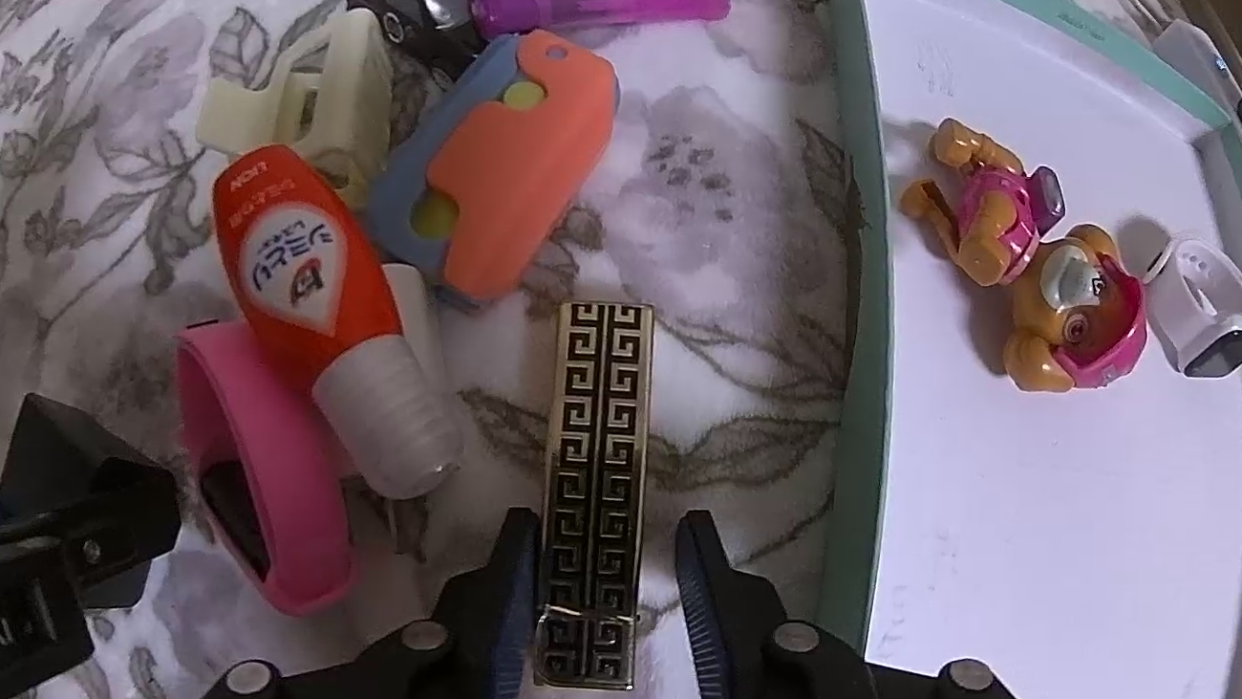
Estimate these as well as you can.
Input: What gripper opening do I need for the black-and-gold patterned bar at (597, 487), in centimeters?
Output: 1.9 centimeters
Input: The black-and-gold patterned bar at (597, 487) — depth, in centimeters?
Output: 11.6 centimeters
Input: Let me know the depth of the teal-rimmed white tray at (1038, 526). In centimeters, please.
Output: 12.3 centimeters
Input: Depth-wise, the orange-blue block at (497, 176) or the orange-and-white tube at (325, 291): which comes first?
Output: The orange-and-white tube
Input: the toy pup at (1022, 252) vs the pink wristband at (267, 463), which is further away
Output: The toy pup
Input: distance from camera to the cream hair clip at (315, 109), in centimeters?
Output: 12.0 centimeters
